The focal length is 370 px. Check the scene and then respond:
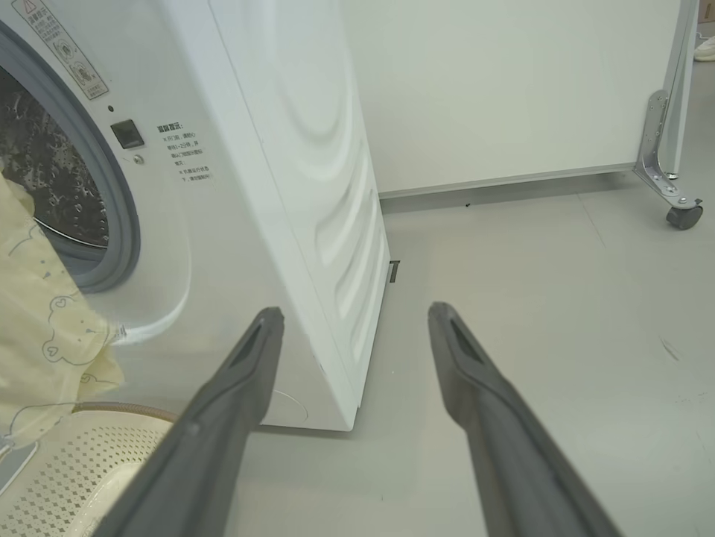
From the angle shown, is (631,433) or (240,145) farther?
(631,433)

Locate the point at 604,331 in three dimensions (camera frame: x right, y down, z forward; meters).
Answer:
(0.441, 0.112, 0.642)

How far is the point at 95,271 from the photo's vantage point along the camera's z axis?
1.490ft

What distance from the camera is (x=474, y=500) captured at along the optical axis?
0.459m

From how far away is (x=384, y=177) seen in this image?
1039 millimetres

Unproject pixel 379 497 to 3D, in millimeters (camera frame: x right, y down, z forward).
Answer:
(31, 319, 489)

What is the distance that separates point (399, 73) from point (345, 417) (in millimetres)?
764

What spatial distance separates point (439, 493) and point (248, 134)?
494mm

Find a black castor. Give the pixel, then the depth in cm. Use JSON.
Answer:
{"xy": [684, 216], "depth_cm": 79.2}

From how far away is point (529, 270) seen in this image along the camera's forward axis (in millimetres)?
817

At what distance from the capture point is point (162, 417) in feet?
1.594

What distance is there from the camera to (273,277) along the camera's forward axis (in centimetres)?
37.3

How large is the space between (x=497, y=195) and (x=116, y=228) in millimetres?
1006

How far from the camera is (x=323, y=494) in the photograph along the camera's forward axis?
0.505m

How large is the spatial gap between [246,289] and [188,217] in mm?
91

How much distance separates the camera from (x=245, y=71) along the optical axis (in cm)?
33.2

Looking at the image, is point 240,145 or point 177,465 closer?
point 177,465

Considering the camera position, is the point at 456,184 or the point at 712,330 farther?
the point at 456,184
